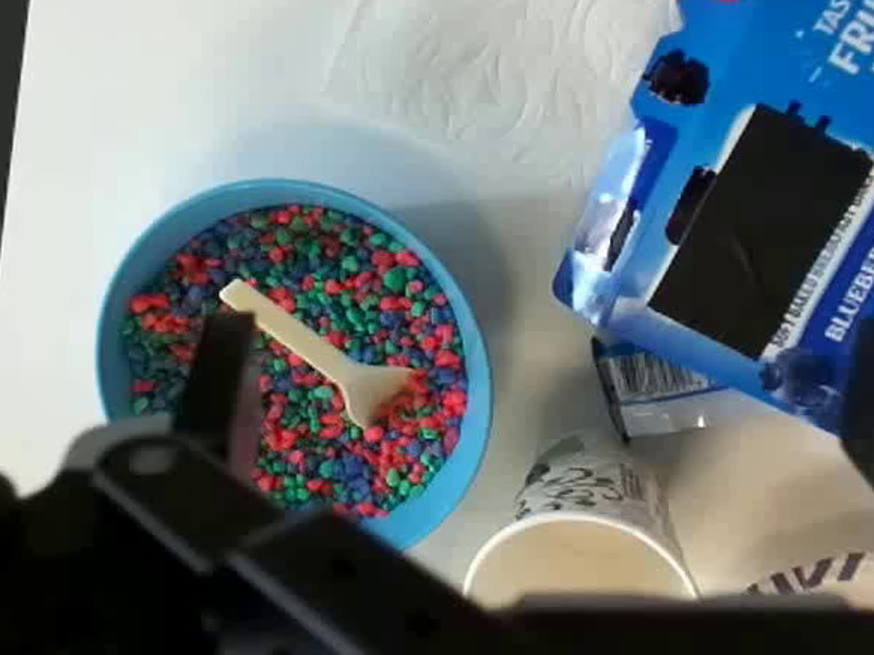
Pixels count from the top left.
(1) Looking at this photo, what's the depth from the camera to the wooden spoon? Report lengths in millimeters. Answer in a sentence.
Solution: The distance from the camera to the wooden spoon is 482 mm.
